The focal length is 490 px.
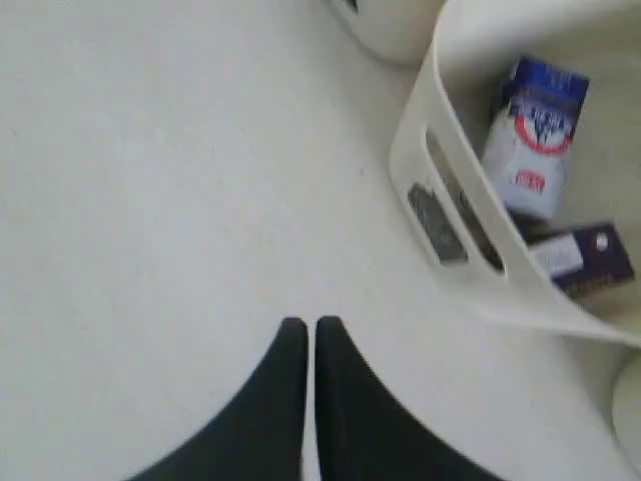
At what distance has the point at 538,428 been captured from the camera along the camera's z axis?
0.301m

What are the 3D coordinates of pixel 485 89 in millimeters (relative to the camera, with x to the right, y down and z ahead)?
(111, -87, 333)

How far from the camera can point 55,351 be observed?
11.70 inches

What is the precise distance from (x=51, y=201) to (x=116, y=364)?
0.366 feet

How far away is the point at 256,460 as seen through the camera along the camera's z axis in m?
0.062

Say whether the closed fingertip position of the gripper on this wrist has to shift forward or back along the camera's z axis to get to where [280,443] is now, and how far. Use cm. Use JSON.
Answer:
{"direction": "back", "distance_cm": 5.3}

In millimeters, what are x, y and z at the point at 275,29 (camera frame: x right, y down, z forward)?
(-31, -136, 355)

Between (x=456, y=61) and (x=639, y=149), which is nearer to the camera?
(x=456, y=61)

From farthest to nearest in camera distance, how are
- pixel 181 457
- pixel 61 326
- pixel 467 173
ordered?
1. pixel 61 326
2. pixel 467 173
3. pixel 181 457

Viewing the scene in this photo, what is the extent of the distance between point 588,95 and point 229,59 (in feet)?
0.827

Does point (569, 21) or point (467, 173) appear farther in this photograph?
point (569, 21)

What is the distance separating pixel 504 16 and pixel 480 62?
0.046 m

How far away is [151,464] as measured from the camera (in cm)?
28.7

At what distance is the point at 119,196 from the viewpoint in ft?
1.052

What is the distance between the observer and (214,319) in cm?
30.6

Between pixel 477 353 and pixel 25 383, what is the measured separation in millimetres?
272

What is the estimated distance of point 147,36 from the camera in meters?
0.349

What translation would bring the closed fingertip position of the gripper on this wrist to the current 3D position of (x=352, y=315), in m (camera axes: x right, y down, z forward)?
(0.021, 0.028, 0.190)

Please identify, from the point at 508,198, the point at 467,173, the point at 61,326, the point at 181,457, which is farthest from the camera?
the point at 61,326

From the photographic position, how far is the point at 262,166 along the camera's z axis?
0.330 metres

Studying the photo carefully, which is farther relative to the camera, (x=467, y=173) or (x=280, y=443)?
(x=467, y=173)

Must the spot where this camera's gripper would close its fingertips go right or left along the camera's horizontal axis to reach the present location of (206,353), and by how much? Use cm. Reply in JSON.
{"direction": "left", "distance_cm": 6.8}

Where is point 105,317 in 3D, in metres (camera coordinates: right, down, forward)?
(-0.130, 0.059, 0.303)

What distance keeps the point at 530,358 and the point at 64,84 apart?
1.158 feet

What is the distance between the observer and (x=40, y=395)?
0.958ft

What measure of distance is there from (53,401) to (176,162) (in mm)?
160

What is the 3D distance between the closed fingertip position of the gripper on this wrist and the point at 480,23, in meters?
0.189
